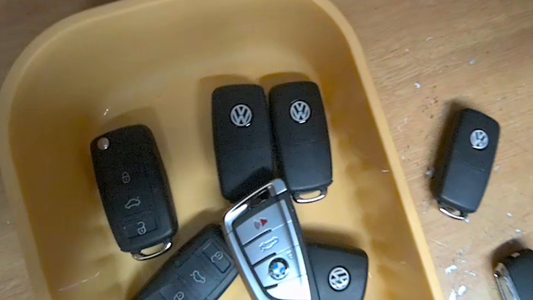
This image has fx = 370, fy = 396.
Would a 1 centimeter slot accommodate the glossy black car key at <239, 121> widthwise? No
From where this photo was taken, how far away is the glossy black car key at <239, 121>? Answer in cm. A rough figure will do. 22 centimeters
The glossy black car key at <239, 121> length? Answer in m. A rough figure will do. 0.06 meters
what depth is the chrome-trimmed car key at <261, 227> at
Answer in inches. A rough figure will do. 8 inches
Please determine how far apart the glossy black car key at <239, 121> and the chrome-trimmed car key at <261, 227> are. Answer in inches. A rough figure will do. 2 inches
